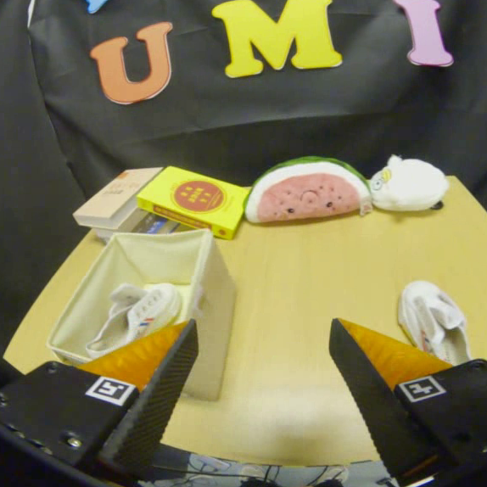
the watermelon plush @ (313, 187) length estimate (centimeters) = 27
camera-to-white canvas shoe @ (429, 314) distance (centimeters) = 31
